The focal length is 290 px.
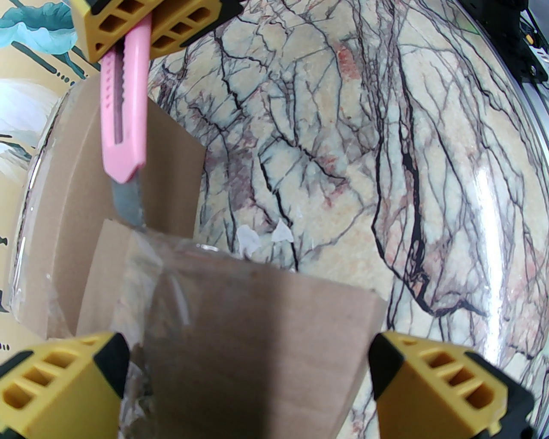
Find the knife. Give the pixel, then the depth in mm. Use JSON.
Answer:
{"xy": [124, 120], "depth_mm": 106}

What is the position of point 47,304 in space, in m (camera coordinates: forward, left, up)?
(0.147, 0.136, -0.063)

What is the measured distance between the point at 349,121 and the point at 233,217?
0.514 ft

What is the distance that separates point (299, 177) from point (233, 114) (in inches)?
5.23

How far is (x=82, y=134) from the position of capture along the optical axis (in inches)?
7.42

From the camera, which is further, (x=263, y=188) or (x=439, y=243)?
(x=263, y=188)

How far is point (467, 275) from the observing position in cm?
17.4

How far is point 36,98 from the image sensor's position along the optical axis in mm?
410

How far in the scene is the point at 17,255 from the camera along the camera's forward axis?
0.579 feet

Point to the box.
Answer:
[257,334]

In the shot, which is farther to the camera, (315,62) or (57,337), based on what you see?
(315,62)

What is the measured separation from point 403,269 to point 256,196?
16.0cm

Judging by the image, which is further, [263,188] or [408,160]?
[263,188]

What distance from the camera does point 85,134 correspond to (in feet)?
0.61

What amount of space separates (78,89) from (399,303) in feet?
1.13

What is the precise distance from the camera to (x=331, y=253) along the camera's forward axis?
0.24 meters

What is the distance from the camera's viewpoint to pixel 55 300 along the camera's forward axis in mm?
152

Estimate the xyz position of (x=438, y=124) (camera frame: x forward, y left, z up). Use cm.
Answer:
(22.2, -18.4, 8.4)

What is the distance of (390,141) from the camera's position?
0.24 metres
